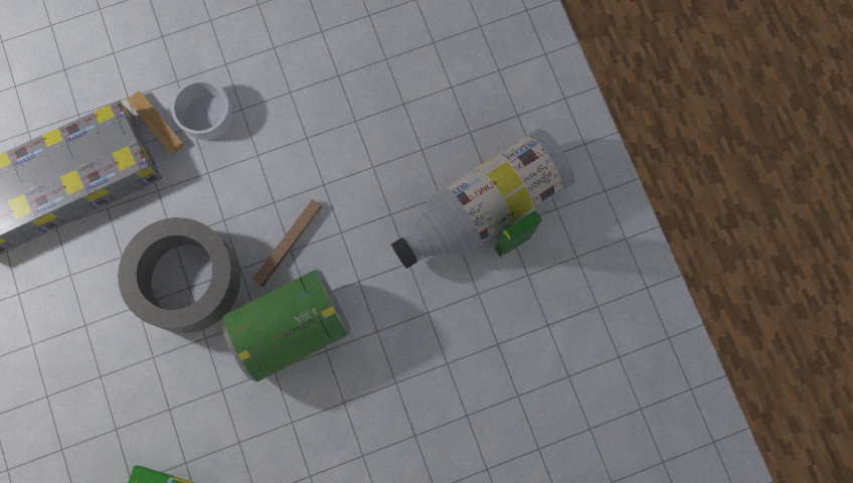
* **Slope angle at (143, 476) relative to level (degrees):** 1°
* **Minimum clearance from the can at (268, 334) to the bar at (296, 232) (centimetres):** 2.3 centimeters
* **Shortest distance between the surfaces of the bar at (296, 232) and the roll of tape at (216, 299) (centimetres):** 1.4 centimeters
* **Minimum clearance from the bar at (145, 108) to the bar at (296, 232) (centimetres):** 15.2 centimeters
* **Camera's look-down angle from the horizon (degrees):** 78°
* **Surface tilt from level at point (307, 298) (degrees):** 13°
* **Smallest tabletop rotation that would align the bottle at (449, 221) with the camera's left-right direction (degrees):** 33°
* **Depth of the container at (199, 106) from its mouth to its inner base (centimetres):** 3.0 centimeters
